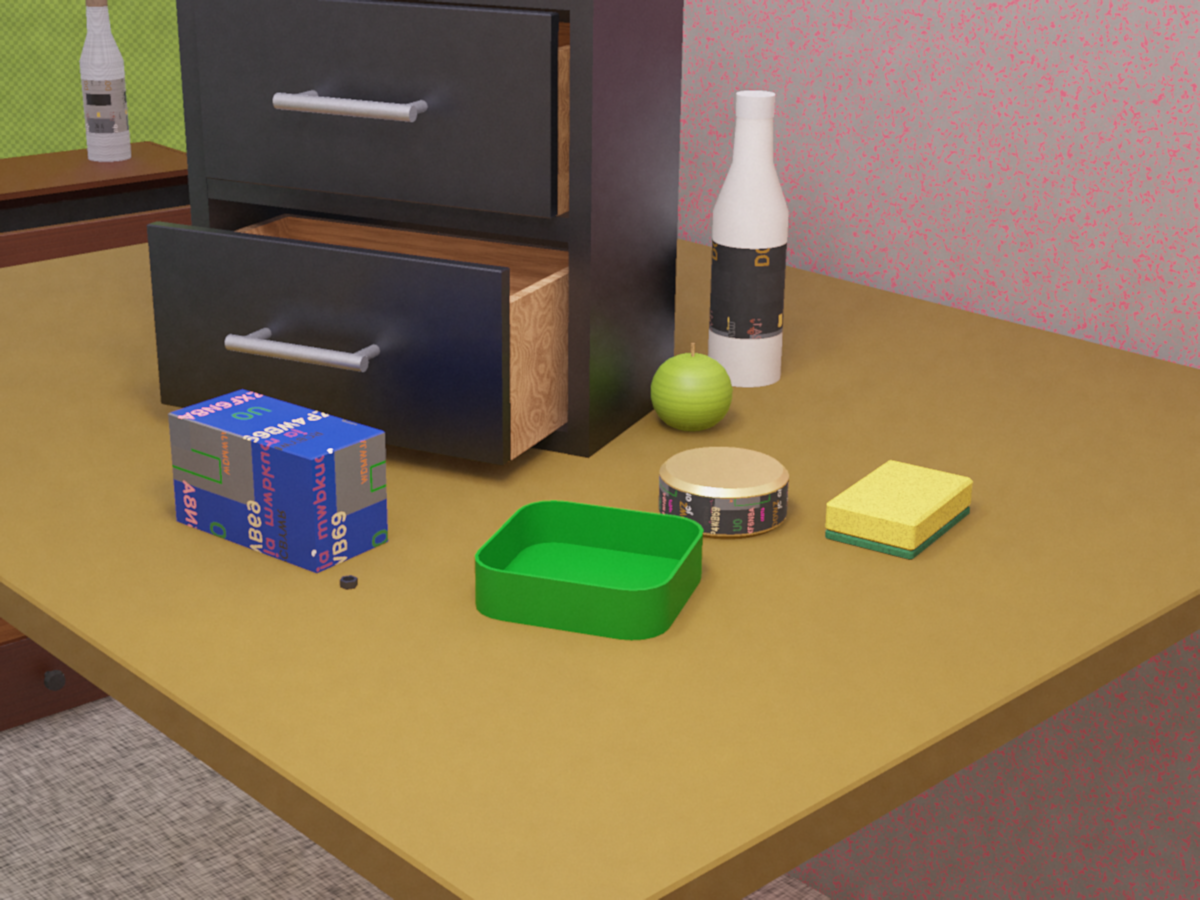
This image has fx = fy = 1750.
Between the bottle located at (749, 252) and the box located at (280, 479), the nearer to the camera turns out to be the box.
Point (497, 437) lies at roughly 119 cm from the camera.
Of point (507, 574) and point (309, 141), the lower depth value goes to point (507, 574).
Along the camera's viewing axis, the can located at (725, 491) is 111 cm out.
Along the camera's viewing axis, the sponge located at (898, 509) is 111 cm out.
